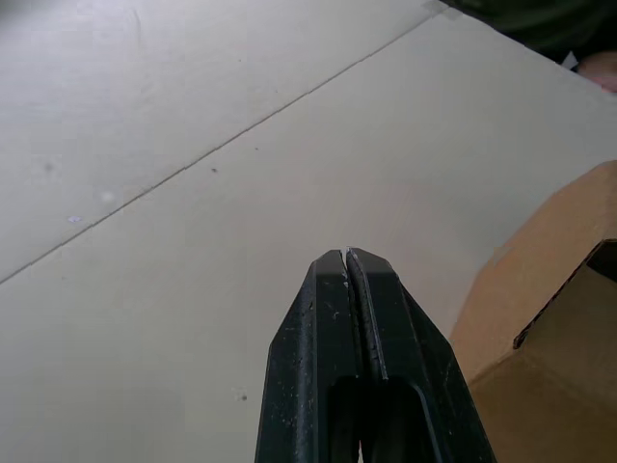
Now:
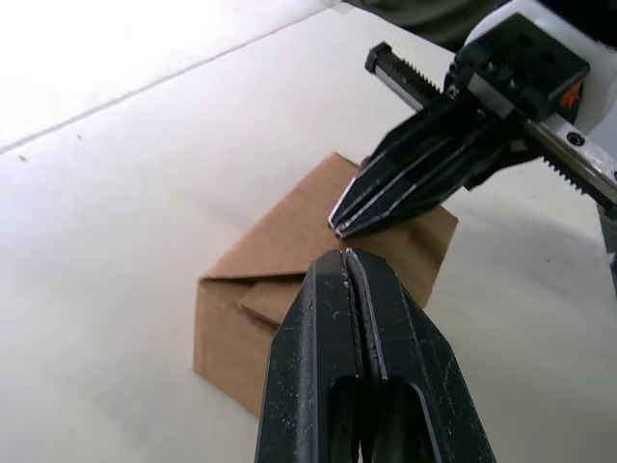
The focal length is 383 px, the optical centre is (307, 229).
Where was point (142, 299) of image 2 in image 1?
hidden
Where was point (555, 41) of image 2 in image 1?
out of view
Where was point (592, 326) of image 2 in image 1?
out of view
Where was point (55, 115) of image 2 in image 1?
[234, 120]
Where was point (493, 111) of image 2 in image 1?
out of view
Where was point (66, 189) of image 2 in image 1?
[263, 203]
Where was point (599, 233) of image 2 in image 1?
out of view
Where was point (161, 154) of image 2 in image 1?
[338, 169]
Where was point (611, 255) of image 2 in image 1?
out of view
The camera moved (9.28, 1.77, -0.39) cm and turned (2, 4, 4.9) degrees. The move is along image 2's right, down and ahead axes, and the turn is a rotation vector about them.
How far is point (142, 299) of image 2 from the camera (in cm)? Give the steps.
In image 1: hidden, so can't triangulate
Estimated depth ≈ 17.4 cm
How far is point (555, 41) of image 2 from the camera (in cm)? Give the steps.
In image 1: out of view, so can't triangulate
Estimated depth ≈ 13.7 cm
